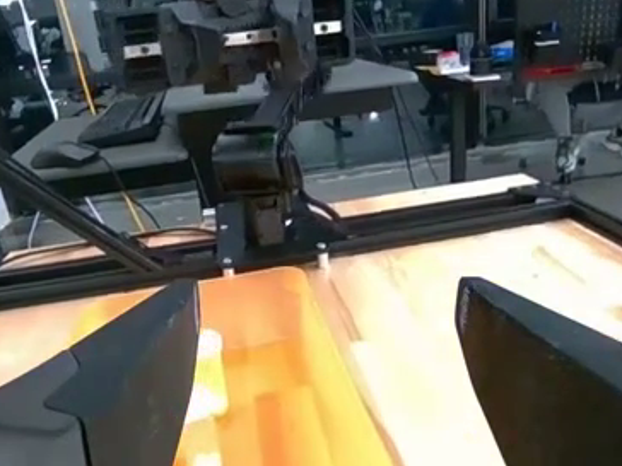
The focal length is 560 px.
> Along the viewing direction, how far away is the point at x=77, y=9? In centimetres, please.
around 306.4 cm
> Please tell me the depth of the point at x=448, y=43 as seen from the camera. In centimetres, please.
around 331.5 cm
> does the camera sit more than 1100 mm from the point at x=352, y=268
no
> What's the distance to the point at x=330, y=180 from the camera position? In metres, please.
around 3.475 m
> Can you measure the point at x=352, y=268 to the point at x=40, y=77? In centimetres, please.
around 319.8 cm
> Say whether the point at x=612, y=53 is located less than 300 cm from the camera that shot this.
yes
